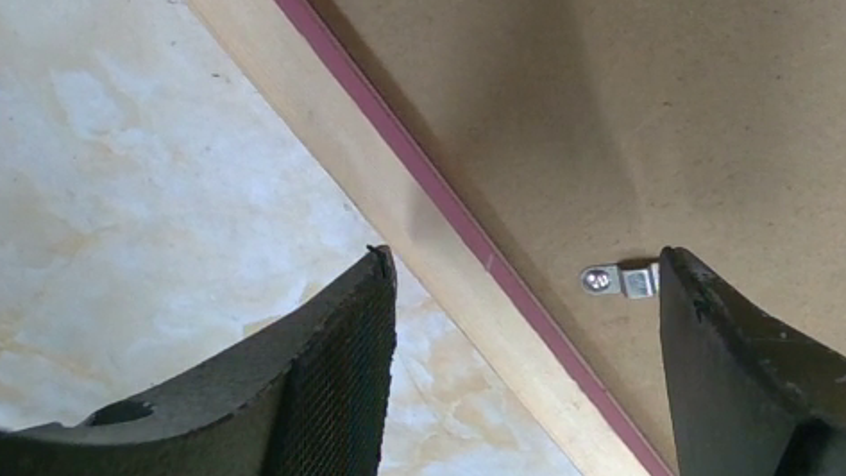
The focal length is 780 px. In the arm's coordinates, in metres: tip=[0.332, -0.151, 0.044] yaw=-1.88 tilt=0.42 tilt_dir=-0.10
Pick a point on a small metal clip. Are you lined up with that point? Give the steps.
Small metal clip: at (630, 280)
Spot straight below the gripper: (539, 209)
Gap right in the picture ≈ 0.022 m
Gap up in the picture ≈ -0.018 m
Picture right, in the arm's axes = (cos(yaw), sin(yaw)) = (cos(-1.88), sin(-1.88)) = (-0.304, -0.953)
Picture up, in the arm's axes = (-sin(yaw), cos(yaw)) = (0.953, -0.304)
Move = gap right × picture right + gap up × picture up = 0.022 × (-0.304, -0.953) + (-0.018) × (0.953, -0.304) = (-0.024, -0.015) m
Goal = tip + move = (0.332, -0.151) + (-0.024, -0.015) = (0.308, -0.166) m
Distance to move = √((-0.024)² + (-0.015)²) = 0.028 m
Lined up (within 0.02 m)? 0.028 ≥ 0.02, so no
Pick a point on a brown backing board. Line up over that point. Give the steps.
Brown backing board: at (803, 8)
Spot straight below the gripper: (539, 209)
Gap right in the picture ≈ 0.049 m
Gap up in the picture ≈ 0.046 m
Picture right, in the arm's axes = (cos(yaw), sin(yaw)) = (cos(-1.88), sin(-1.88)) = (-0.304, -0.953)
Picture up, in the arm's axes = (-sin(yaw), cos(yaw)) = (0.953, -0.304)
Move = gap right × picture right + gap up × picture up = 0.049 × (-0.304, -0.953) + 0.046 × (0.953, -0.304) = (0.029, -0.061) m
Goal = tip + move = (0.332, -0.151) + (0.029, -0.061) = (0.361, -0.212) m
Distance to move = √(0.029² + (-0.061)²) = 0.068 m
Already lined up (within 0.02 m)? 0.068 ≥ 0.02, so no
